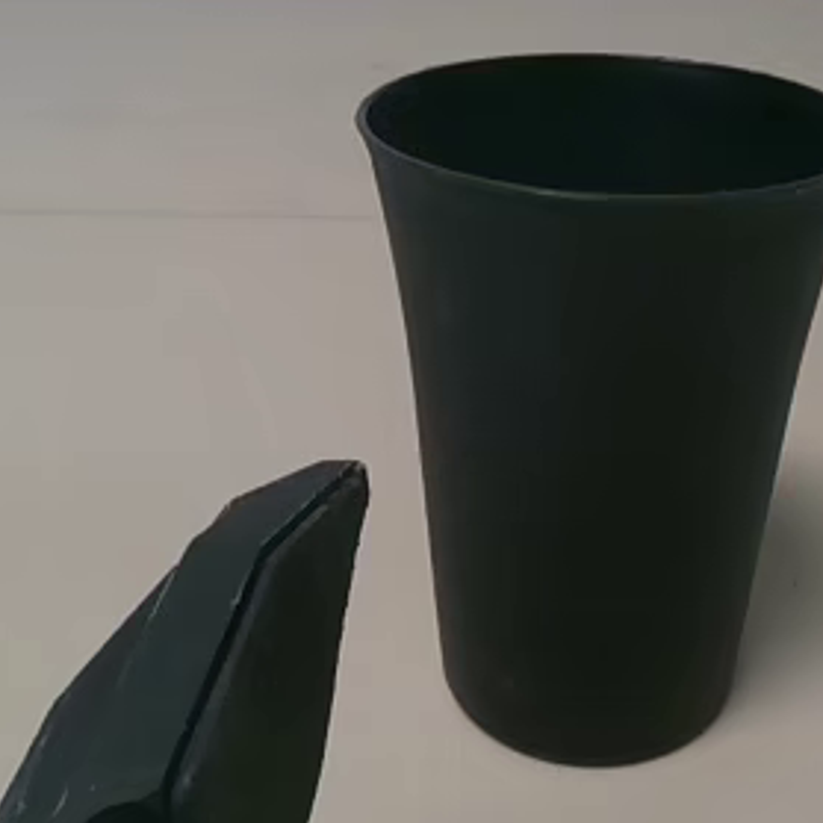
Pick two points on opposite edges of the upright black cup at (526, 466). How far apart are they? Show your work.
True size ≈ 13.4 cm
Edge pixels: (463, 708), (635, 58)
Size in the image = √((635 - 463)² + (708 - 58)²) = 672 px
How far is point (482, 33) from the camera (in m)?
0.794
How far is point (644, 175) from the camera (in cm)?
23.5
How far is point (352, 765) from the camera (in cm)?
22.4
